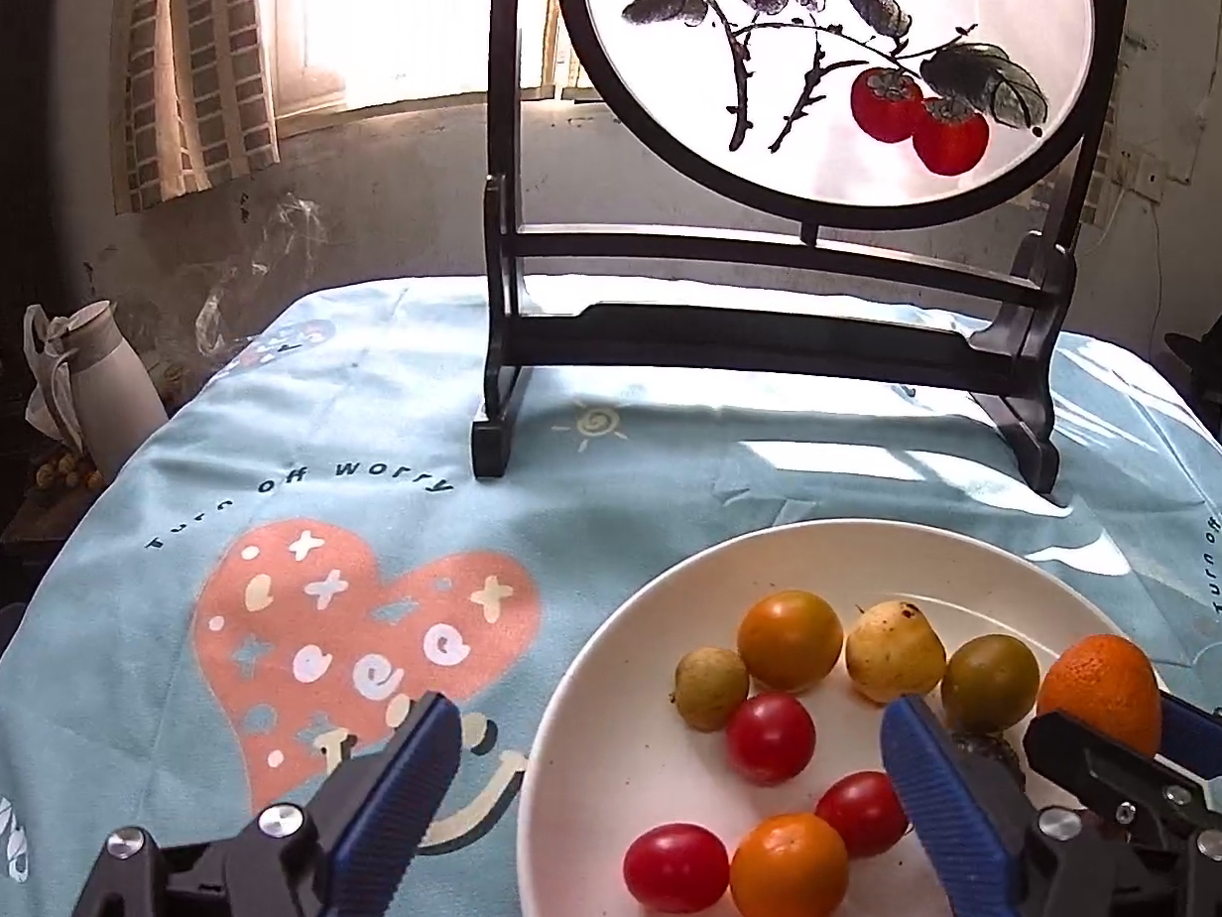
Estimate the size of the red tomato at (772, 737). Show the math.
Physical span ~ 3.1 cm
Edge pixels: (746, 777), (798, 699)
Span in pixels = sqrt((798 - 746)**2 + (777 - 699)**2) = 94 px
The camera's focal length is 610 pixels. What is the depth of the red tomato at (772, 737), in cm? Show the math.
Depth = focal length * physical span / span in pixels = 610 * 3.1 / 94 = 20.1 cm
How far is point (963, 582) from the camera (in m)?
0.25
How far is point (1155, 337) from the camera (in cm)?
93.5
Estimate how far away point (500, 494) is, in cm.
29.5
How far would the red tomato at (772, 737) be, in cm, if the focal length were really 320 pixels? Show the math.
Depth = focal length * physical span / span in pixels = 320 * 3.1 / 94 = 10.6 cm
